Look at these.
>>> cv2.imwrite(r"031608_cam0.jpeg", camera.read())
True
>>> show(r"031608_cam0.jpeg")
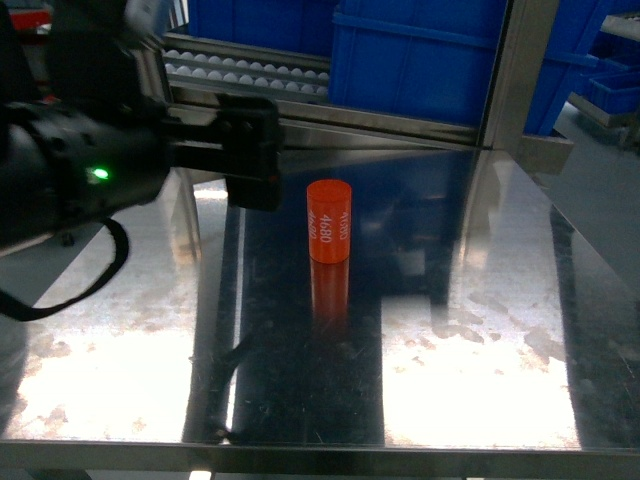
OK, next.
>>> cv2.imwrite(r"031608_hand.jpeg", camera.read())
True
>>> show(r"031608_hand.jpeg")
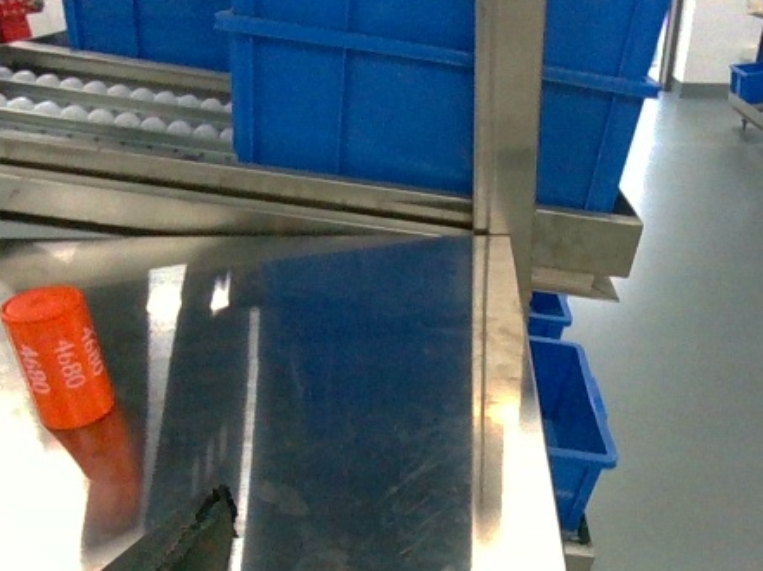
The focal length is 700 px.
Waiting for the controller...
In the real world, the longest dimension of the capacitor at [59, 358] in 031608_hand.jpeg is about 9.2 cm.
